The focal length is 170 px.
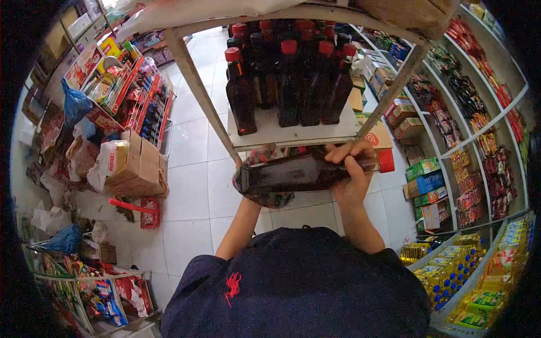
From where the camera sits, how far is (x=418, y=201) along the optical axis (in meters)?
1.132

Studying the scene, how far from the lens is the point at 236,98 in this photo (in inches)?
15.28

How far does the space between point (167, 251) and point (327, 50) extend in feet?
5.472

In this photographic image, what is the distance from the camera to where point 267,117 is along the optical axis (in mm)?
520

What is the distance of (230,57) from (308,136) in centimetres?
32.7

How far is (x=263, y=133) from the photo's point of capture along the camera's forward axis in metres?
0.515

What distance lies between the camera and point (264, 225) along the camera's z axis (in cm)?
122.7

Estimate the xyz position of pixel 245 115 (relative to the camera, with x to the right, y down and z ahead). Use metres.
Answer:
(-0.081, -0.147, 0.444)

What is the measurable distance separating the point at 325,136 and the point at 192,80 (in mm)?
418

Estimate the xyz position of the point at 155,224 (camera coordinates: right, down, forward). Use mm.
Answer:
(-1055, 470, 1204)

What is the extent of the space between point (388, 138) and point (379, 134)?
5.5cm

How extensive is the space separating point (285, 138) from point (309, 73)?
22.0 cm

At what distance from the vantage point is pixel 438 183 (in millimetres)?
995

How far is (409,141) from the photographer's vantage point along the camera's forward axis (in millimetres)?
1285

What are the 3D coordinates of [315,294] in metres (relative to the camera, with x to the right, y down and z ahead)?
(0.085, 0.267, 0.297)

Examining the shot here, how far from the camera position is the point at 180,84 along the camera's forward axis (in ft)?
6.334

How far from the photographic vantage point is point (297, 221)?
128.5cm
